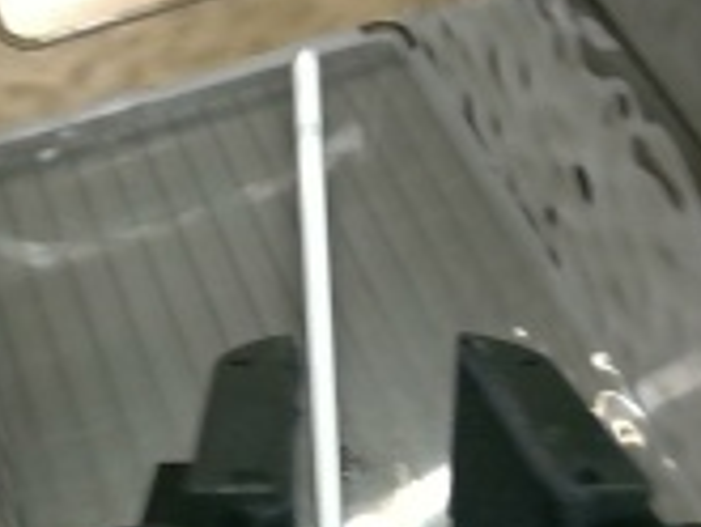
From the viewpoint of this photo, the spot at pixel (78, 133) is 11 inches away.
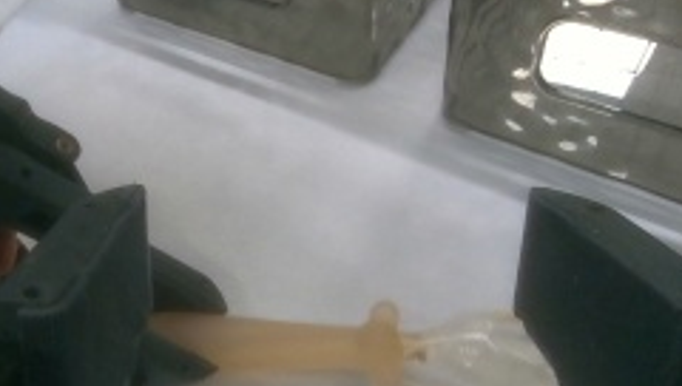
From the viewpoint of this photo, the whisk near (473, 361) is 8 inches away.
